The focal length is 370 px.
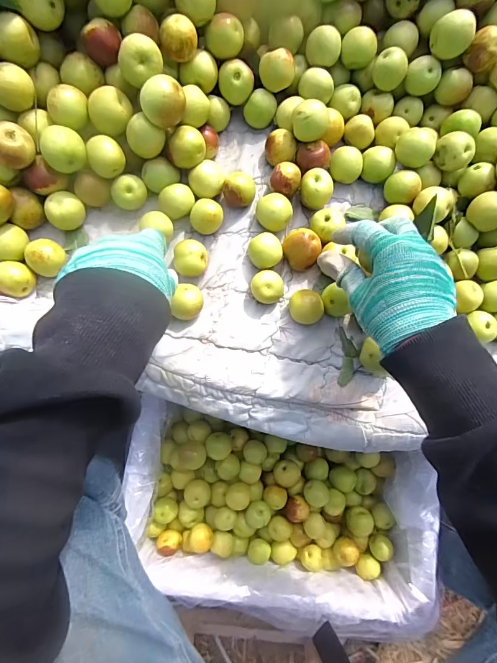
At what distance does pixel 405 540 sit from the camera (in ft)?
1.693

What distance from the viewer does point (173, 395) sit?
1.239 ft

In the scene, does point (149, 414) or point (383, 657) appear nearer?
point (149, 414)

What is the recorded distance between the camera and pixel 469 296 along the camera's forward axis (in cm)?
38.6

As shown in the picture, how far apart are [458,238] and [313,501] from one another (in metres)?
0.389

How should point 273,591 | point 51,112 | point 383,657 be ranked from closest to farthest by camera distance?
1. point 51,112
2. point 273,591
3. point 383,657

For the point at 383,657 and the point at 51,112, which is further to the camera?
the point at 383,657

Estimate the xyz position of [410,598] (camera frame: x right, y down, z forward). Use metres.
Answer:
(0.212, 0.348, 0.479)

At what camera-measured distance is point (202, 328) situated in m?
0.379

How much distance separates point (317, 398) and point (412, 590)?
32.4 cm

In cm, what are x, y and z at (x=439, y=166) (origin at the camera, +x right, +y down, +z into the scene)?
(20.2, -17.4, 38.8)

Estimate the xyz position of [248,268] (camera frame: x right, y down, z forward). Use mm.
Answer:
(0, -67, 396)

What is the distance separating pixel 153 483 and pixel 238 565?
0.168m

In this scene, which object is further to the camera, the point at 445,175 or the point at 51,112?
the point at 445,175

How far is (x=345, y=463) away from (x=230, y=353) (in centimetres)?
31.3

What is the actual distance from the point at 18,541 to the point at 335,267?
0.277 metres

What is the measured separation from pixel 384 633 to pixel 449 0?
2.440 ft

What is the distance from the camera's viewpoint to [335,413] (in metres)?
0.387

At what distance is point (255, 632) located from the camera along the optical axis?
0.621 metres

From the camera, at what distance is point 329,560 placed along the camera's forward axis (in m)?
0.539

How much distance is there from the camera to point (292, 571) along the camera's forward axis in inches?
20.68

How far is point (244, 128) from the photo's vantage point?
0.420 m

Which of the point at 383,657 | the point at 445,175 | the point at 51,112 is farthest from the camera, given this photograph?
the point at 383,657
